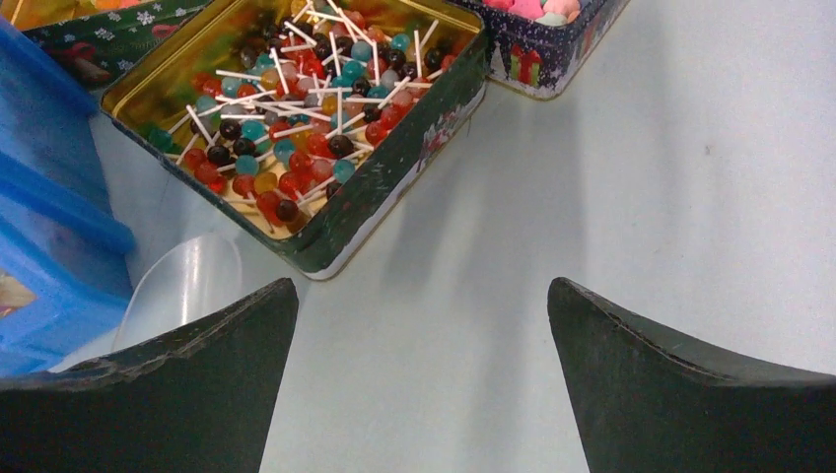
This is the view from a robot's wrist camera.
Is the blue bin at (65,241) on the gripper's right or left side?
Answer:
Left
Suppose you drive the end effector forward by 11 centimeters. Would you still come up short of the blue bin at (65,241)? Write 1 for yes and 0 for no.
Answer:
0
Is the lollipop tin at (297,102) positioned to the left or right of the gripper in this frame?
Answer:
Left
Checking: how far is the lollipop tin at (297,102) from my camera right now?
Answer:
27.9 centimeters
